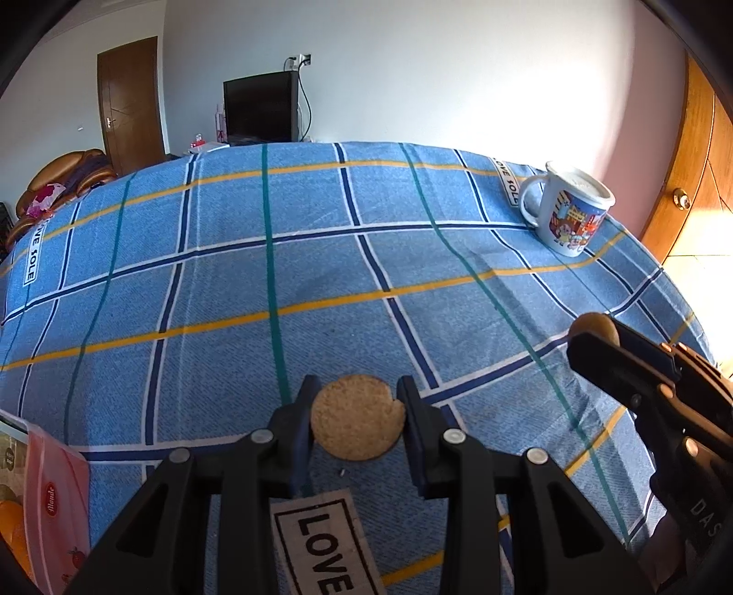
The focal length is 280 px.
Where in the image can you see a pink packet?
[54, 500]

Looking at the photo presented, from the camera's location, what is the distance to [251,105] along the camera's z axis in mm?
1228

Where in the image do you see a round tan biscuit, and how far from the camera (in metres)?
(355, 423), 0.090 metres

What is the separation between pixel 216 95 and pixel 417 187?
2.60 metres

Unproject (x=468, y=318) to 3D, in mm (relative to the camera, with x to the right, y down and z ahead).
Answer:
(75, 4, 181)

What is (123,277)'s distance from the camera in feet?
0.58

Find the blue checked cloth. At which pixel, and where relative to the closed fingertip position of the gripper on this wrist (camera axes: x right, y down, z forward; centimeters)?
(321, 273), offset (-2.6, -6.3, 7.0)

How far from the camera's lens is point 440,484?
6.5 centimetres

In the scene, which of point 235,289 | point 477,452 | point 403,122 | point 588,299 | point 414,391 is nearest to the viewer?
point 477,452

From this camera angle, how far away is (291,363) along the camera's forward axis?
0.15 metres

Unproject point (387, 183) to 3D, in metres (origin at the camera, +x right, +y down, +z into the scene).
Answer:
(0.029, -0.131, 0.261)

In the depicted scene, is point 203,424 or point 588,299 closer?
point 203,424

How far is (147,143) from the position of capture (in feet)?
8.18

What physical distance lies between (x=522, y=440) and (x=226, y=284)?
0.21 metres

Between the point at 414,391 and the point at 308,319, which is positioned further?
the point at 308,319

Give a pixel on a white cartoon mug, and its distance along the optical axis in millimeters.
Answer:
(568, 213), 235 millimeters

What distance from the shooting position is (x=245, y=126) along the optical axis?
4.484ft

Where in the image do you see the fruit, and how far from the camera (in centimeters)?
[593,325], 8.7 centimeters

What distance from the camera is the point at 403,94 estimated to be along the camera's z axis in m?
0.91

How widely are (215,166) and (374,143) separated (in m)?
0.18

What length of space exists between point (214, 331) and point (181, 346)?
24mm

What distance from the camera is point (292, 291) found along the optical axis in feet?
0.61
